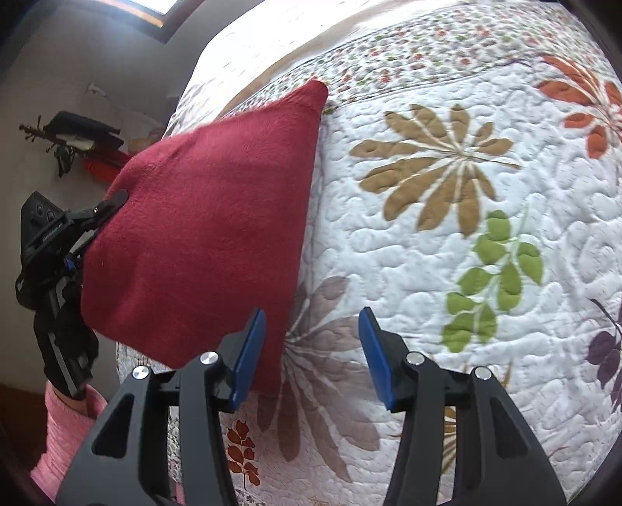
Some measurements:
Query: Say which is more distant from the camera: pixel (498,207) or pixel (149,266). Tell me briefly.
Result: The more distant is pixel (149,266).
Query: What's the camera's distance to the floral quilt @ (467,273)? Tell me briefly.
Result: It's about 0.13m away.
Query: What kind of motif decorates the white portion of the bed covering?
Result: Multicoloured leaves and flowers
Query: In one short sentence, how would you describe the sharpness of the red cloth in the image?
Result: The red cloth is reasonably sharp and clearly visible.
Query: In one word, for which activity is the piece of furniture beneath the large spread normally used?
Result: Sleeping
